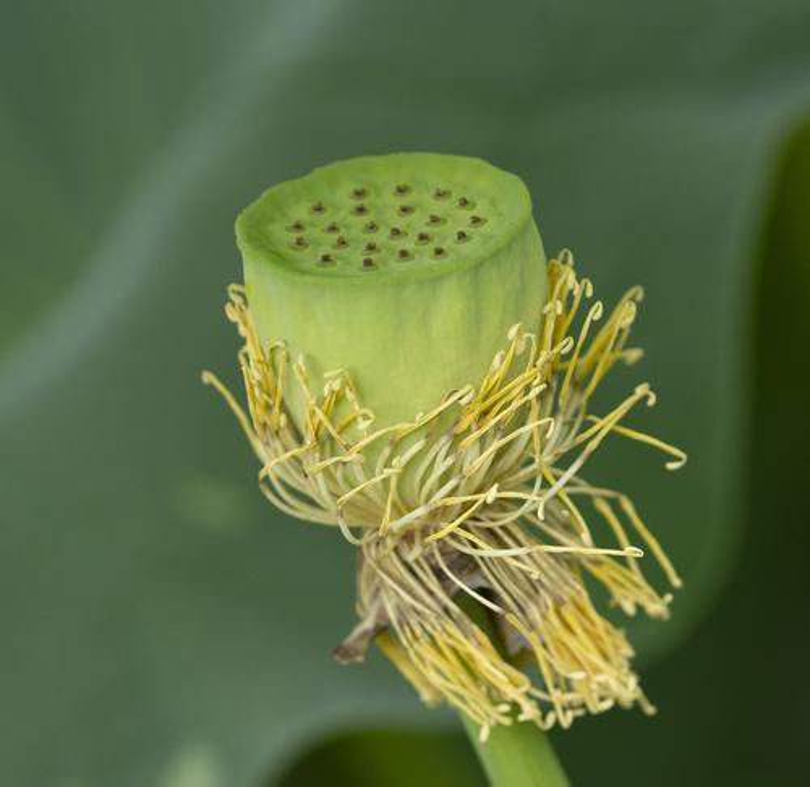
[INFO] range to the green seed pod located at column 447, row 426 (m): 0.370
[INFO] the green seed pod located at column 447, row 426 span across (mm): 53
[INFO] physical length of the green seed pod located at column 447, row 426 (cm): 8.3
